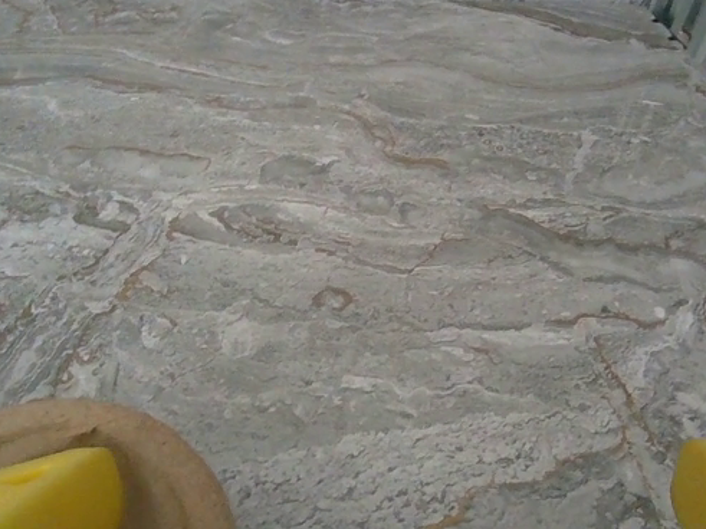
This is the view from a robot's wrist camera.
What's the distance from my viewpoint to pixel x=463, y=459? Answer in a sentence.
That's 16.9 centimetres.
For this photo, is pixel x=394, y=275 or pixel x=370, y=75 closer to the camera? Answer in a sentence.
Pixel x=394, y=275 is closer to the camera.
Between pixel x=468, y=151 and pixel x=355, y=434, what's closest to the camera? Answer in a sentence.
The closer one is pixel x=355, y=434.
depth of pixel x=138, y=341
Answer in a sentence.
Its depth is about 19.7 centimetres.
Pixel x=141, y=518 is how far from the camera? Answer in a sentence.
The camera is 10.5 centimetres from pixel x=141, y=518.
